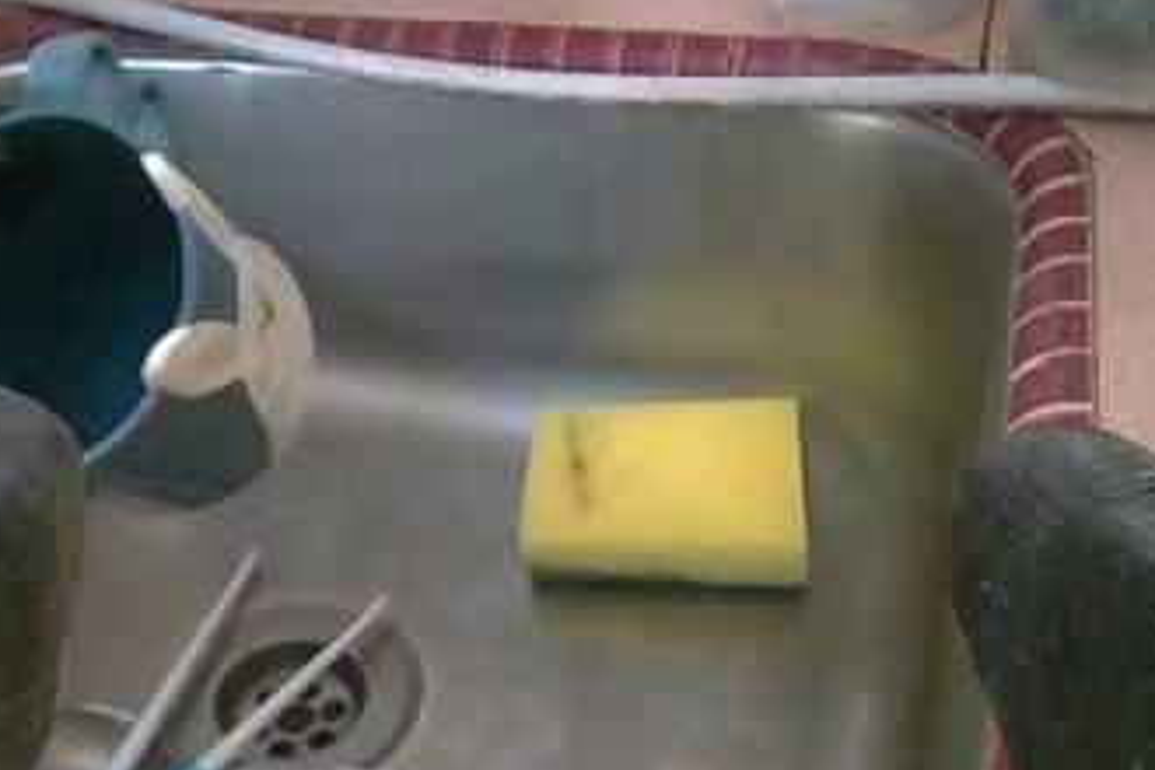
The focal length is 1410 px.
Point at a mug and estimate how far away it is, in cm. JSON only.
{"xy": [194, 358], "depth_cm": 27.2}
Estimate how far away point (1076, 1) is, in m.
0.373
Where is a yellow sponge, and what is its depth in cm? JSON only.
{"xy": [645, 491], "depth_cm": 48.2}
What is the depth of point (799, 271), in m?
0.465
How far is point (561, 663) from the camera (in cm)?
46.2
